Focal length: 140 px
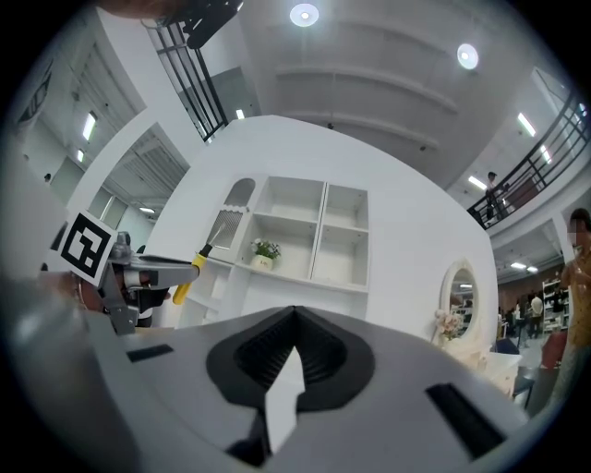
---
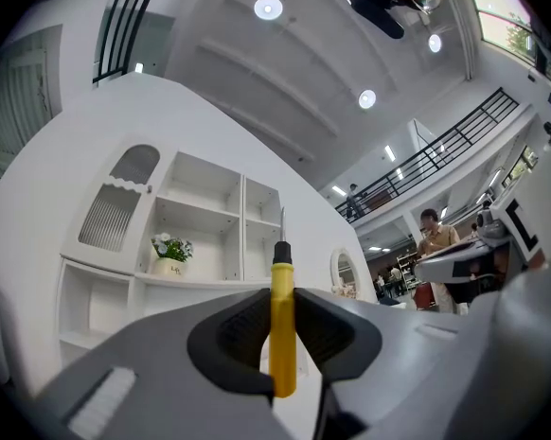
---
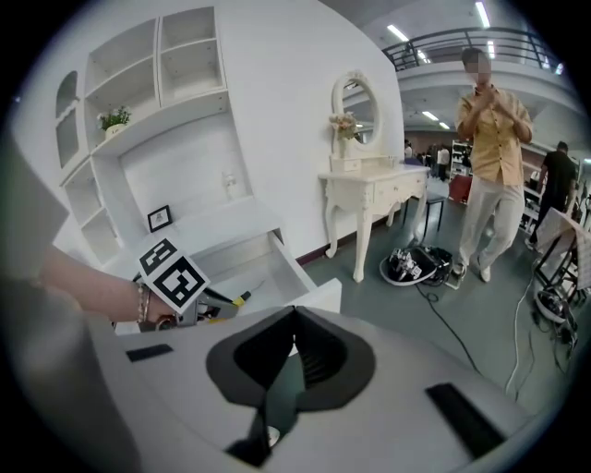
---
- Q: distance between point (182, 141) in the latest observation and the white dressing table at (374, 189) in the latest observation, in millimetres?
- Approximately 1102mm.
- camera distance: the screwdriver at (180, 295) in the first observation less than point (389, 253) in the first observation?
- Yes.
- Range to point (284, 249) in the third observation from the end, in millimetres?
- Approximately 954mm.
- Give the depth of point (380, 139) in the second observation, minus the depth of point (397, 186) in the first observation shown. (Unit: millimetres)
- 2834mm.
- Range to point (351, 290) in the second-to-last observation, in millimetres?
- Approximately 1062mm.
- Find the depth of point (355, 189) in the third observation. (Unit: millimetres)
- Approximately 771mm.
